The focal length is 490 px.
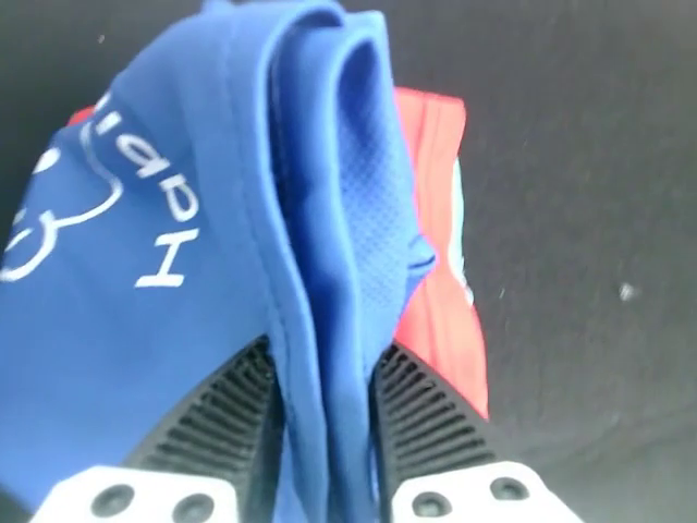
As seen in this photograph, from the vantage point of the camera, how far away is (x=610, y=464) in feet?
0.803

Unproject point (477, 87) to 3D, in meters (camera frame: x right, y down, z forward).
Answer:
(0.075, -0.093, 0.277)

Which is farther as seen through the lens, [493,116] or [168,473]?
[493,116]

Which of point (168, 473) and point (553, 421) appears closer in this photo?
point (168, 473)

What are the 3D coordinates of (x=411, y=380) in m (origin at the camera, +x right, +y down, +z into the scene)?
(0.014, 0.027, 0.104)

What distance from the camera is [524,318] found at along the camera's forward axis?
25.4 cm

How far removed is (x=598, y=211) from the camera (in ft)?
0.893

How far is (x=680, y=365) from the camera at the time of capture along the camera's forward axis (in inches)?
10.29

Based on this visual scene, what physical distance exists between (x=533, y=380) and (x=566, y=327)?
0.034 m

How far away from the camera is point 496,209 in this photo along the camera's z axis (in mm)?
264

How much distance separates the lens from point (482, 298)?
0.252 metres

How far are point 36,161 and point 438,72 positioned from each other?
209 millimetres

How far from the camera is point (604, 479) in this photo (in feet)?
0.796

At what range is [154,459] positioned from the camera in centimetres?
8.2

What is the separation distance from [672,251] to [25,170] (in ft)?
1.101

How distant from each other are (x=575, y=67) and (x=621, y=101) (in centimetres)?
3.4
